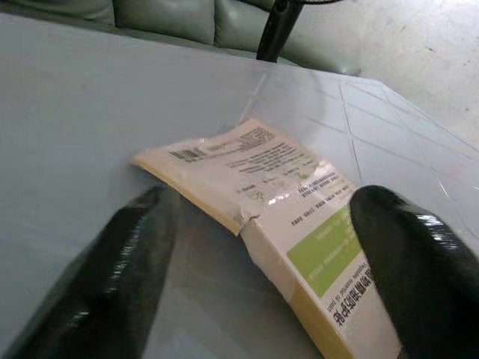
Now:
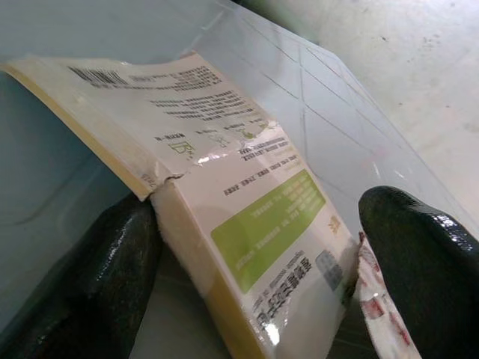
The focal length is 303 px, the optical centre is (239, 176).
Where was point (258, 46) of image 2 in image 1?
[300, 95]
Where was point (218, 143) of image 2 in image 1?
[280, 187]
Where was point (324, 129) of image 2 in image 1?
[376, 155]
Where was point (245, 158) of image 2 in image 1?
[304, 195]
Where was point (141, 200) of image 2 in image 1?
[236, 235]
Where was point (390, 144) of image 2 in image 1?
[454, 156]
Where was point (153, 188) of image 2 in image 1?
[242, 226]
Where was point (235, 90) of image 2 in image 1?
[287, 141]
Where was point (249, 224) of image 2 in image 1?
[315, 246]
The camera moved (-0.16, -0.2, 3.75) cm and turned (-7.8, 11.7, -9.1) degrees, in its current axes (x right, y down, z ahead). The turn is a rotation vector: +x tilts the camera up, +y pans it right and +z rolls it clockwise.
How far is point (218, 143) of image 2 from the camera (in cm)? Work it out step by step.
Match in image 1: (280, 187)
Lens distortion: small
Corrected for the turn = (280, 187) rotated by (7.8, -11.7, 9.1) degrees = (219, 147)
Shift in y = 147 − 143 = 4 px, too small to triangulate
Depth by eye ≈ 12.6 cm
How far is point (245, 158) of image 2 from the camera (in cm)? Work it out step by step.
Match in image 1: (304, 195)
Lens distortion: small
Corrected for the turn = (304, 195) rotated by (7.8, -11.7, 9.1) degrees = (241, 159)
Shift in x = 241 − 245 = -4 px, too small to triangulate
Depth by eye ≈ 13.1 cm
